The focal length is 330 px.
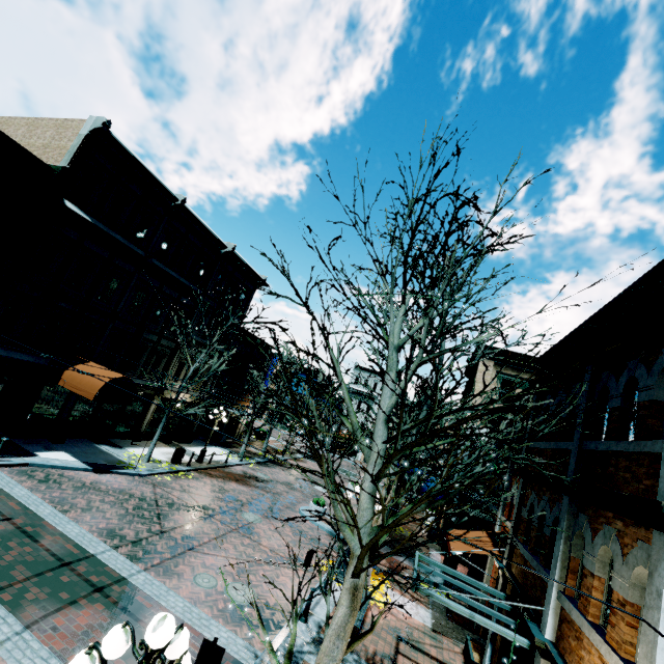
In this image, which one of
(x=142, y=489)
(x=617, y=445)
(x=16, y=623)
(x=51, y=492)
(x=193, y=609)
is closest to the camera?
(x=617, y=445)

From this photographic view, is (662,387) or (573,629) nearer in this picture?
(662,387)

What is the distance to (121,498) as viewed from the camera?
43.8 ft

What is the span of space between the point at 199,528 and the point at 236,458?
1267 cm

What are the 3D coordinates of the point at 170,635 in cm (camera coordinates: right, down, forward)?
(-145, 273, 298)

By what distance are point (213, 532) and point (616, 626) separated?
12869mm

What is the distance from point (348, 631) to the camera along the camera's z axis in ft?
13.4

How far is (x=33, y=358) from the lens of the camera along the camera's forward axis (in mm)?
14758

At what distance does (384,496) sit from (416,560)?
16.8 feet

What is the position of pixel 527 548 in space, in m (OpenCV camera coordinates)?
(5.26, 5.82, 8.93)

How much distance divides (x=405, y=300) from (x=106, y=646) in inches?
217

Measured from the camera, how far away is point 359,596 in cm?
417

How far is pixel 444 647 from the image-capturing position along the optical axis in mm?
10875

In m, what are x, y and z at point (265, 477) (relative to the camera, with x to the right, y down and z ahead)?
(-4.77, 10.38, 23.64)

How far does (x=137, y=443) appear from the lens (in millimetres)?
20578

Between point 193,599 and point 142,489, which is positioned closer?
point 193,599

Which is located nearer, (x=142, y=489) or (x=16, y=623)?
(x=16, y=623)

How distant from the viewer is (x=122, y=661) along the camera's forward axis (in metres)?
6.71

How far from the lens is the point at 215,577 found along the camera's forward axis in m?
10.5

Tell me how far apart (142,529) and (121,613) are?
419cm

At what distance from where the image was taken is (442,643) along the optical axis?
1107cm

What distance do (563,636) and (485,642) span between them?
8755 millimetres

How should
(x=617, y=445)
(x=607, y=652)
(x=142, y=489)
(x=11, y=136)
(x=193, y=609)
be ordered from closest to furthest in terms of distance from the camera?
(x=607, y=652) → (x=617, y=445) → (x=193, y=609) → (x=142, y=489) → (x=11, y=136)
